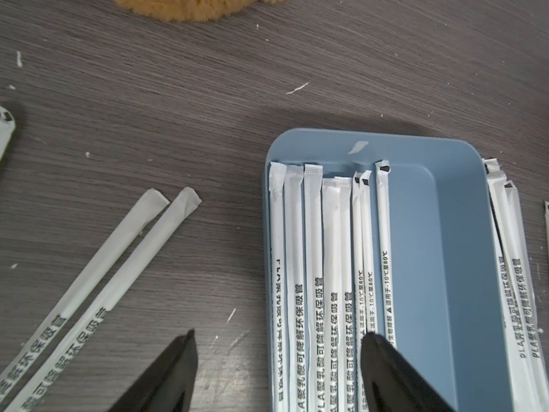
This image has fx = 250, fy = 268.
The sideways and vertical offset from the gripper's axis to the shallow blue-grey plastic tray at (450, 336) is 6in right and 4in down.
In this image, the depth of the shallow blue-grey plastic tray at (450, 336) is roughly 9in.
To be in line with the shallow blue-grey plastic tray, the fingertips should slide 6in right.
